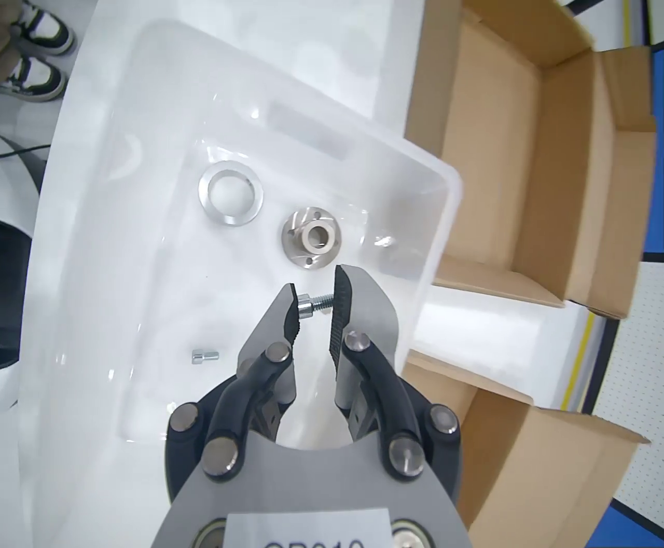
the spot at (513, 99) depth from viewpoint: 0.297 meters
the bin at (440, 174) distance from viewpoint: 0.158 meters
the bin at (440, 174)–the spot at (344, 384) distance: 0.142 meters
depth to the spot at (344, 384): 0.088 meters
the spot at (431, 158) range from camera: 0.157 meters
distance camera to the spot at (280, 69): 0.219 meters
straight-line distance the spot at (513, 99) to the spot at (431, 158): 0.269 meters
